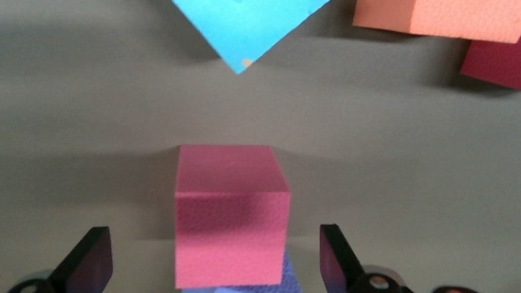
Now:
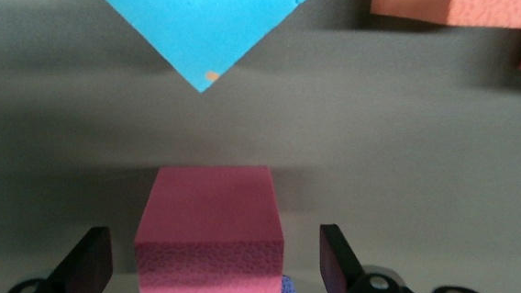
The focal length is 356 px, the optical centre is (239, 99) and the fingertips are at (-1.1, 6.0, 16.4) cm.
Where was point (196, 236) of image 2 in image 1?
[222, 189]
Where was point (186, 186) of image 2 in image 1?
[207, 160]
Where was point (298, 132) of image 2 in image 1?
[295, 119]
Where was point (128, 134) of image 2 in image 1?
[156, 118]
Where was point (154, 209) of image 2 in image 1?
[185, 175]
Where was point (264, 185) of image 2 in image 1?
[271, 159]
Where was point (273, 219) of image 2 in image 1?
[284, 179]
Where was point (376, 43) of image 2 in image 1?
[356, 49]
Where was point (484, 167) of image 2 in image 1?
[437, 151]
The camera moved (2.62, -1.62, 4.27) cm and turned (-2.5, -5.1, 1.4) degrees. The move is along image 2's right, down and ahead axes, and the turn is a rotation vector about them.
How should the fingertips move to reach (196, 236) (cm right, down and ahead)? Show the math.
Same point in image 1: (222, 189)
Lens distortion: small
Corrected for the turn = (222, 189) rotated by (2.5, 5.1, -1.4) degrees = (256, 173)
Shift in y = 173 - 236 = -63 px
Pixels from centre = 173 - 99 = 74 px
Depth = (focal length * move down - pixels from centre * move ahead) / shift = (356 * (-1.62) - 74 * 4.27) / (-63) = (-576.72 - 315.98) / (-63) = -892.7 / (-63) = 14.2 cm
Right of the camera = (x - centre x) * depth / focal length = (196 - 239) * 14.2 / 356 = -1.7 cm
Down from the camera = (y - centre y) * depth / focal length = (236 - 99) * 14.2 / 356 = 5.5 cm
From the fingertips = (right, down, depth) - fingertips = (-1.7, 5.5, 14.2) - (-1.1, 6.0, 16.4) = (-0.6, -0.5, -2.2) cm
Between the fingers? yes
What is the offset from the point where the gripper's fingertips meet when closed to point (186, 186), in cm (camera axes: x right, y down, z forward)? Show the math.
Same point in image 1: (207, 160)
Lens distortion: small
Corrected for the turn = (207, 160) rotated by (2.5, 5.1, -1.4) degrees = (240, 144)
Shift in x = 240 - 186 = 54 px
Pixels from centre = 240 - 239 = 1 px
Depth = (focal length * move right - pixels from centre * move ahead) / shift = (356 * 2.62 - 1 * 4.27) / 54 = (932.72 - 4.27) / 54 = 928.45 / 54 = 17.2 cm
Right of the camera = (x - centre x) * depth / focal length = (186 - 239) * 17.2 / 356 = -2.6 cm
Down from the camera = (y - centre y) * depth / focal length = (186 - 99) * 17.2 / 356 = 4.2 cm
From the fingertips = (right, down, depth) - fingertips = (-2.6, 4.2, 17.2) - (-1.1, 6.0, 16.4) = (-1.5, -1.8, 0.8) cm
Between the fingers? maybe
